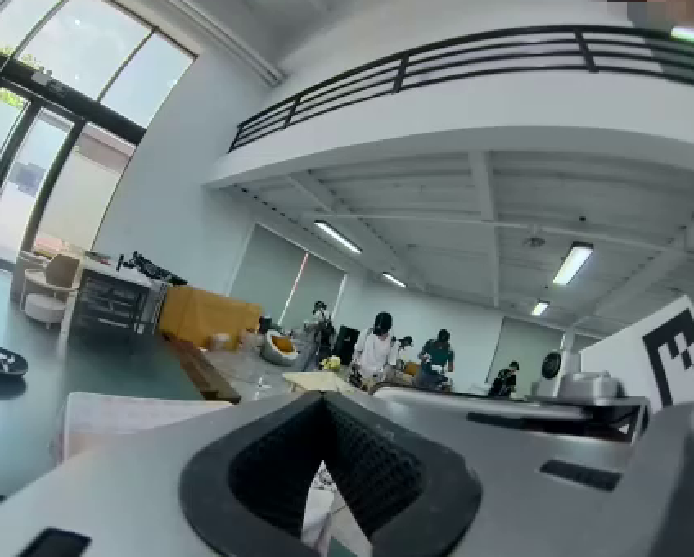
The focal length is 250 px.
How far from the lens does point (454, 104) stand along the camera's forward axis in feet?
4.161

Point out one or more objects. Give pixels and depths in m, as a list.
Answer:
- table (123, 421): 0.480 m

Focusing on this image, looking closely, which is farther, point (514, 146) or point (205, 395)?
point (205, 395)

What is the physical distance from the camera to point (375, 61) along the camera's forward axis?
78.61 inches

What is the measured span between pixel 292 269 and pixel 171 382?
145.65 inches

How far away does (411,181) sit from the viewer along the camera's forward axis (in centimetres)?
230.3

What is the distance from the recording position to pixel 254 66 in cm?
329.6

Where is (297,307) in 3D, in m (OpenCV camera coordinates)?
(-1.130, 0.659, 5.520)

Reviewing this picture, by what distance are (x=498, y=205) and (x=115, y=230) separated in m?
4.594

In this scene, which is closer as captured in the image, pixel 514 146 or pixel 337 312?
pixel 514 146

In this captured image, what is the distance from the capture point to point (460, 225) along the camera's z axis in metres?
2.756

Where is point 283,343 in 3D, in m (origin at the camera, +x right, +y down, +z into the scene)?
(-1.279, 1.344, 4.882)

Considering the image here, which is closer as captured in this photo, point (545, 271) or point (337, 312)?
point (545, 271)

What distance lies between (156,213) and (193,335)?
2025 millimetres

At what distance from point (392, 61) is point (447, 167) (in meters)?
1.215

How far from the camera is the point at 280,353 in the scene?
14.755ft

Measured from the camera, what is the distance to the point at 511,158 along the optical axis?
5.000 feet

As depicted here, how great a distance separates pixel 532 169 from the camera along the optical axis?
153.1 cm
